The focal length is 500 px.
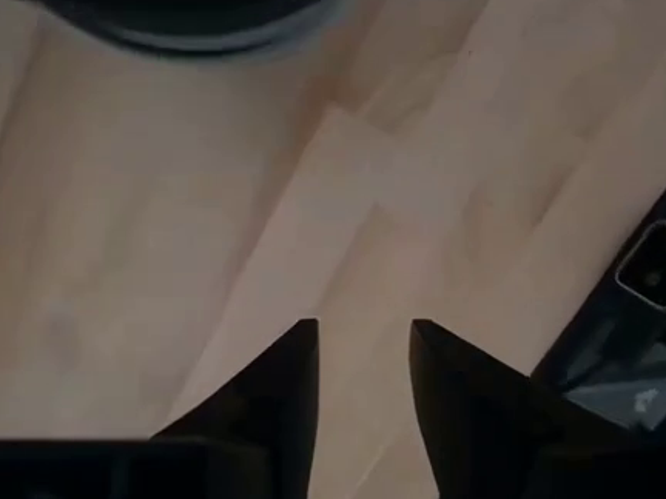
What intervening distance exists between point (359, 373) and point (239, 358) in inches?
2.94

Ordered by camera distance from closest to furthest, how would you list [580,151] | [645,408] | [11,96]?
[11,96], [580,151], [645,408]

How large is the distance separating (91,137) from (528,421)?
0.807ft

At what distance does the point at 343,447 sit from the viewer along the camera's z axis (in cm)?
32.7

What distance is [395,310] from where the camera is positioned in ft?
0.97

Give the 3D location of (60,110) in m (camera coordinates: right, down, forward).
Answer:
(-0.132, -0.068, 0.240)

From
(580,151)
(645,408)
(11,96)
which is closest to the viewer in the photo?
(11,96)

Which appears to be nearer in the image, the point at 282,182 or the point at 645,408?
the point at 282,182

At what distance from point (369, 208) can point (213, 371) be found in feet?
0.44

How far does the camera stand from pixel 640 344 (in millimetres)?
316

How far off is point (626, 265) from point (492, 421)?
0.888 feet

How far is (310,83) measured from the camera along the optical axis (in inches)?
9.84

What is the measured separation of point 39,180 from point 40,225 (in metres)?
0.02

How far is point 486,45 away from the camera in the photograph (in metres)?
0.25

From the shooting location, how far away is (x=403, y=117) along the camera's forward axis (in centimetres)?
26.1

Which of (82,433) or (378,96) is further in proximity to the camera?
(82,433)

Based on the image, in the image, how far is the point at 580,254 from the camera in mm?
300

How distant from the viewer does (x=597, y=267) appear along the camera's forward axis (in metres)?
0.30

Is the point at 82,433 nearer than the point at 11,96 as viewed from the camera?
No

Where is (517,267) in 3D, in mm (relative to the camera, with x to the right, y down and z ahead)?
(109, 11, 297)

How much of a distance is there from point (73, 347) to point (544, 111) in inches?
11.53

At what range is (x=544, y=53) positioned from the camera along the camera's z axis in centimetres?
25.9

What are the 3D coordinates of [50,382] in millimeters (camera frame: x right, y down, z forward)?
(-166, 78, 287)
